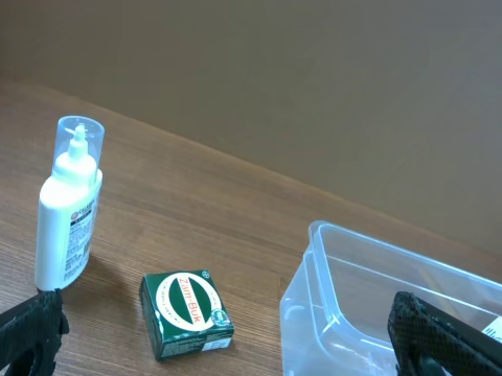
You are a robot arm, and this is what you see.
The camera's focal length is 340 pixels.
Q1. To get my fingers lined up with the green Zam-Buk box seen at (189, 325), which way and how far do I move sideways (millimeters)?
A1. That's 29 mm left.

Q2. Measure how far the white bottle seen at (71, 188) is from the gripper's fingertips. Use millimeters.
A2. About 174 mm straight-line.

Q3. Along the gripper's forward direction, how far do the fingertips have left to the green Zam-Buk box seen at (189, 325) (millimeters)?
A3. About 116 mm.

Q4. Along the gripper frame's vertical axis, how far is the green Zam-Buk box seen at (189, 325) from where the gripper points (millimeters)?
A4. It's 135 mm down.

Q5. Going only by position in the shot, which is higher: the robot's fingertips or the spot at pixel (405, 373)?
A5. The robot's fingertips are higher in the shot.

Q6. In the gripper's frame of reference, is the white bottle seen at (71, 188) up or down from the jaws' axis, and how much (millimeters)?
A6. Shift 29 mm down.

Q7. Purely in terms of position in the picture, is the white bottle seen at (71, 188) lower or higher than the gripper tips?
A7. In the picture, the white bottle seen at (71, 188) appears higher than the gripper tips.

